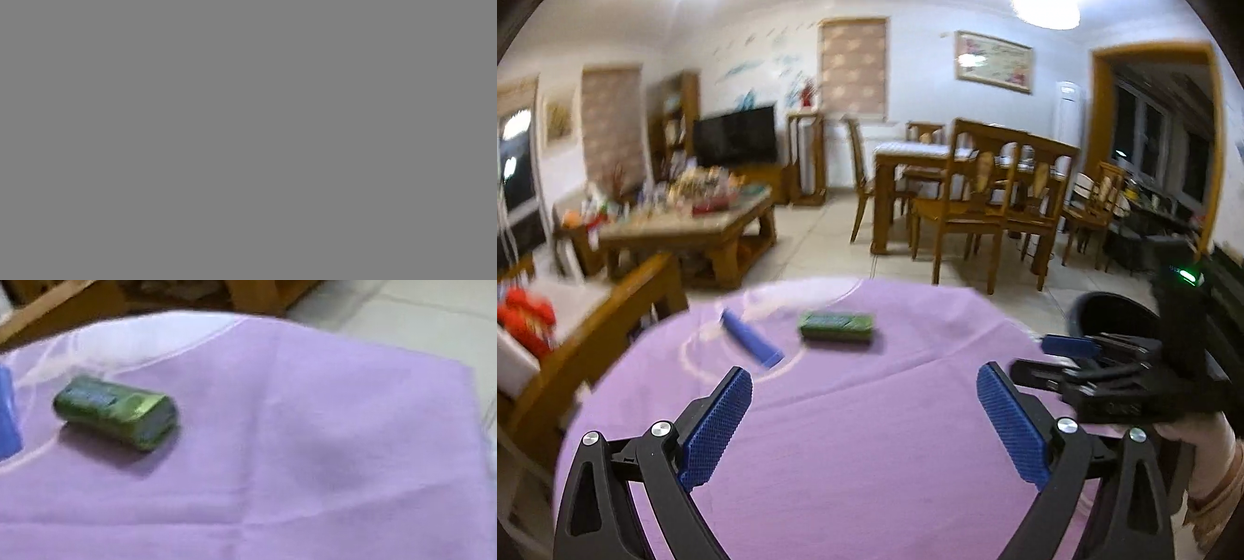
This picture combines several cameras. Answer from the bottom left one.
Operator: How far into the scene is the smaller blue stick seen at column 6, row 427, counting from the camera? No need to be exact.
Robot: The camera sees the smaller blue stick seen at column 6, row 427 at a depth of 33 cm.
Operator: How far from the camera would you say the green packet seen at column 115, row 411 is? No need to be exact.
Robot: The green packet seen at column 115, row 411 is at a depth of 27 cm.
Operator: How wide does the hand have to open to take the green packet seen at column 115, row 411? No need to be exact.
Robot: The green packet seen at column 115, row 411 measures 3 cm across.
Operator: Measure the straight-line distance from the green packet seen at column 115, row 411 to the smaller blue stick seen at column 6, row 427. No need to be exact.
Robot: A string stretched from the green packet seen at column 115, row 411 to the smaller blue stick seen at column 6, row 427 would measure 10 cm.
